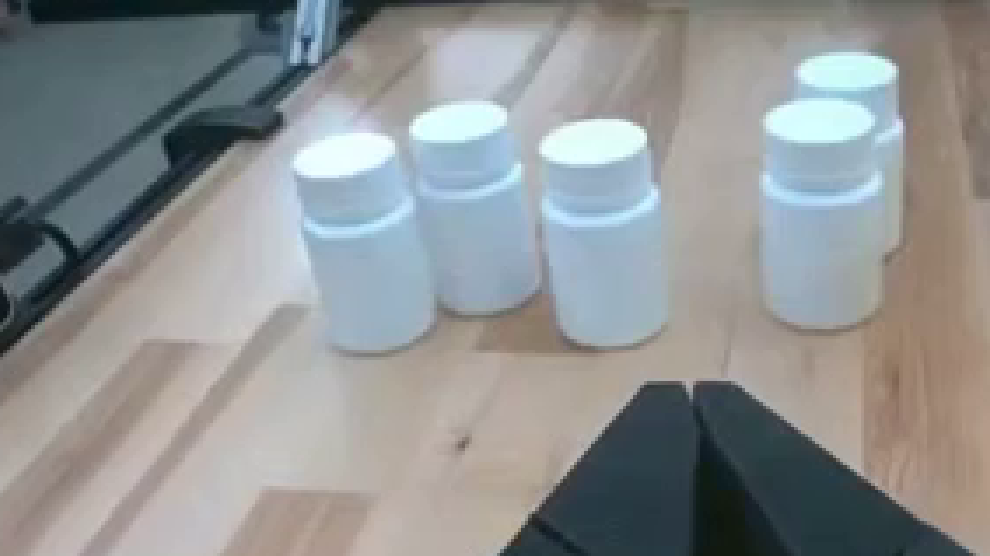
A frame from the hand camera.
If the arm on the image's right takes whichever of the two is further right, which does it take, the bottle near column 362, row 229 or the round cap near column 596, row 159?
=> The round cap.
Sorting the round cap near column 596, row 159 and the bottle near column 362, row 229 by pixel x in ascending order, which comes first, the round cap near column 596, row 159 or the bottle near column 362, row 229?
=> The bottle.
